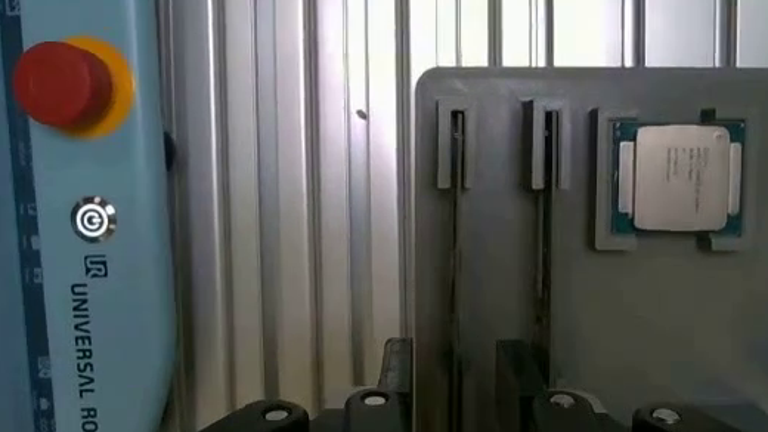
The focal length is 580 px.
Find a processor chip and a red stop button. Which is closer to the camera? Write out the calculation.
Processor chip: pixel (681, 160), depth ≈ 23.1 cm
Red stop button: pixel (61, 82), depth ≈ 19.6 cm
Depths: 19.6 < 23.1
Answer: red stop button
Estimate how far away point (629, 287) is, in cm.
24.7
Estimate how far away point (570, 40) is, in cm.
25.1
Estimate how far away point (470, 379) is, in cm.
25.0
